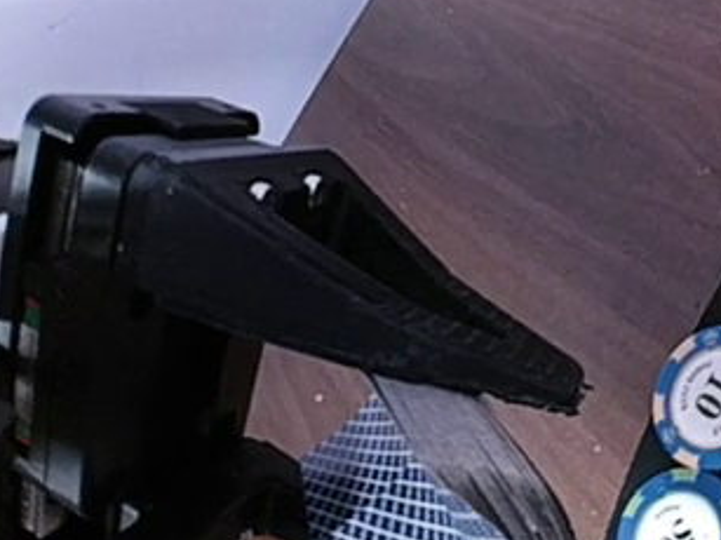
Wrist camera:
> Measure the straight-line distance from point [15, 252] to point [313, 426]. [meters] Round it. Answer in a sentence.
A straight line from point [15, 252] to point [313, 426] would be 0.26 meters long.
> How far from the camera would you say point [555, 83] is (meters)? Round it. Answer in a sentence.
The camera is separated from point [555, 83] by 0.32 meters.
> Length of the straight line joining point [358, 527] and point [78, 459] (meters)? Round it. Answer in a sentence.
Point [358, 527] and point [78, 459] are 0.05 meters apart.
> I want to know how far point [137, 41] is from the camera. [meters] Round it. Answer in a sentence.
Measured from the camera, point [137, 41] is 0.54 meters away.
> How far back from the lens is point [259, 224] (meters)? Round it. Answer in a sentence.
The depth at point [259, 224] is 0.12 meters.
> What's the range from the camera to point [313, 426] (meters)? Round it. Answer in a sentence.
Point [313, 426] sits 0.38 meters from the camera.
> Depth estimate for point [78, 459], please. [meters] Round it. Answer in a sentence.
In this image, the depth of point [78, 459] is roughly 0.14 meters.
